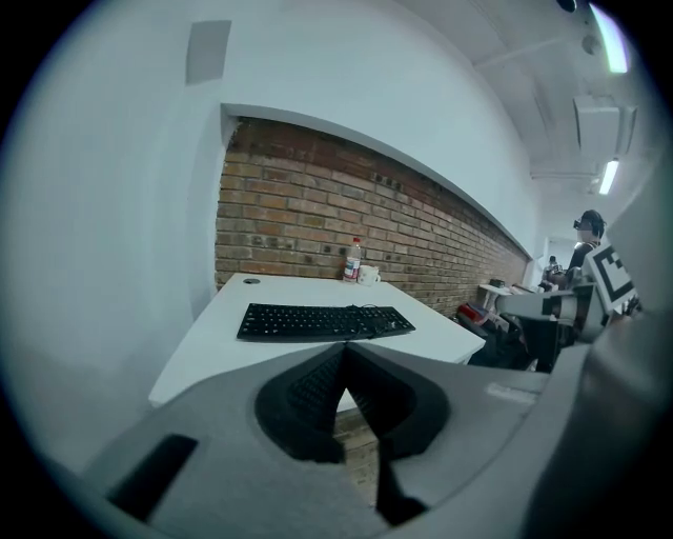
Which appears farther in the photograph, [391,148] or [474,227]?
[474,227]

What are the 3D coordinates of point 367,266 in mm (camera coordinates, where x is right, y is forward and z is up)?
(138, 796, 5)

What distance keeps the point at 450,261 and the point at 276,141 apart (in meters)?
1.368

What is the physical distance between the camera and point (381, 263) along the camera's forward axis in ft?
2.860

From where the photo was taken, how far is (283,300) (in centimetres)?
48.2

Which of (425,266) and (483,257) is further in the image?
(483,257)

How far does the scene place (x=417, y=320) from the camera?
0.485 m

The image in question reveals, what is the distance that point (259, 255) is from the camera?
25.31 inches

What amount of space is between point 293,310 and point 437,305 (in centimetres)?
124.3

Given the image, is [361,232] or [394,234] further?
[394,234]

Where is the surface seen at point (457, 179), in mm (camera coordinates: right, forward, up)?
(705, 753, 531)

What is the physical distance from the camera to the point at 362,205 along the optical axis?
2.464ft

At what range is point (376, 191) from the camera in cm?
75.8

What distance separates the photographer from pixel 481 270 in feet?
4.504

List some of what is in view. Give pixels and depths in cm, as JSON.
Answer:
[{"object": "keyboard", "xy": [324, 322], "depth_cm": 36.3}]

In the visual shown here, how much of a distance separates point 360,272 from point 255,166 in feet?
2.184

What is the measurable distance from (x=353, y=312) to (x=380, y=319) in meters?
0.075

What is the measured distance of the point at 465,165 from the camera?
2.461ft
